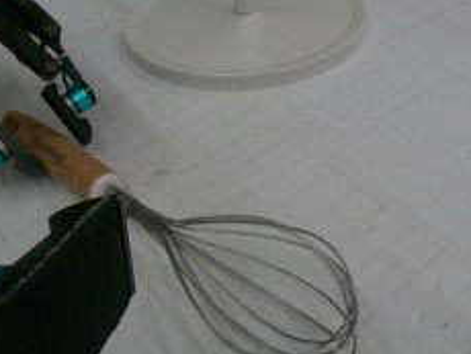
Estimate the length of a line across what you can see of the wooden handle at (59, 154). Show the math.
Real span: about 2.2 cm
Edge pixels: (47, 171), (71, 139)
Span in pixels = sqrt((71 - 47)^2 + (171 - 139)^2) = 40 px
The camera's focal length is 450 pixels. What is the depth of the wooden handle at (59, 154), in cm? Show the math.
Distance from the camera = focal length * real span / span in pixels = 450 * 2.2 / 40 = 24.8 cm
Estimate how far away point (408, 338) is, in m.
0.187
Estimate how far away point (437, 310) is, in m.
0.195
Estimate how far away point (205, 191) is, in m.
0.252
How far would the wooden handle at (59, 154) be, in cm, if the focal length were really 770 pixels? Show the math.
Distance from the camera = focal length * real span / span in pixels = 770 * 2.2 / 40 = 42.4 cm
